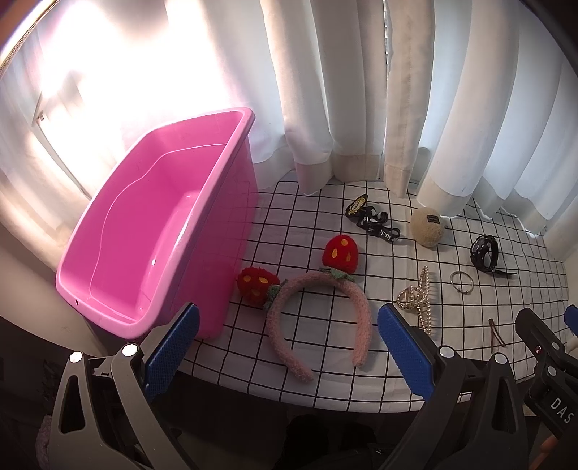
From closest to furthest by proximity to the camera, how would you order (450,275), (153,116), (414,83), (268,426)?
(414,83) → (450,275) → (153,116) → (268,426)

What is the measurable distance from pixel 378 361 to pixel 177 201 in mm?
507

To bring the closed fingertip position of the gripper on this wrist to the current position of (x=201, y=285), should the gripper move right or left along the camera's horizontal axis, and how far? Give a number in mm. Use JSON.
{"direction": "left", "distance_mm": 98}

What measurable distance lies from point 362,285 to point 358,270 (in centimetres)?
2.6

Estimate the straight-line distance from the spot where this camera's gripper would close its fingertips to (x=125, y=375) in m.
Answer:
0.099

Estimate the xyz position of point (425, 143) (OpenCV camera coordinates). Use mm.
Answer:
(273, -195, 349)

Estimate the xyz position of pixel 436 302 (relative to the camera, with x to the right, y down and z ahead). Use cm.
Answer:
(24.0, 9.9, 29.4)

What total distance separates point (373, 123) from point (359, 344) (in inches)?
13.66

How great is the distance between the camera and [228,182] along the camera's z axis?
270 millimetres

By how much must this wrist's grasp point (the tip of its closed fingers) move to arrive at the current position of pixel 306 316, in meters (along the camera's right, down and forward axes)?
(0.026, 0.076, 0.185)

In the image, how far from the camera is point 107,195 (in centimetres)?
28.1

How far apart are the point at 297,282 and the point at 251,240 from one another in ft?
0.425

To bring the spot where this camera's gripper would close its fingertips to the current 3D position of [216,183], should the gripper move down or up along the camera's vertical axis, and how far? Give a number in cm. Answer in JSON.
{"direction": "up", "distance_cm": 9.4}

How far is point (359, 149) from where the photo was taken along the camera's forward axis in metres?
0.372

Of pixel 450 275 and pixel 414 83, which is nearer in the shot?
pixel 414 83

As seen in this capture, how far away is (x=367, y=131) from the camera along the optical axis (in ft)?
1.107

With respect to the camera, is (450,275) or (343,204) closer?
(450,275)

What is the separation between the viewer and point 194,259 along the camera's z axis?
8.31 inches

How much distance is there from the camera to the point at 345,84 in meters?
0.268

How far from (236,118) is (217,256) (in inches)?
8.92

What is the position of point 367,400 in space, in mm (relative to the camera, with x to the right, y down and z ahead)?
(108, 217, 234)

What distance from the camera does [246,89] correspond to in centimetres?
28.4

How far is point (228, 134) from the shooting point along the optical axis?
0.349 meters

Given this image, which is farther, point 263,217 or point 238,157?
point 263,217

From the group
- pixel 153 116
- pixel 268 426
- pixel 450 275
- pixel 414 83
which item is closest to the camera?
pixel 414 83

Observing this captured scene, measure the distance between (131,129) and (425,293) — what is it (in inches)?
23.73

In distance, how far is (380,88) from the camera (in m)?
0.253
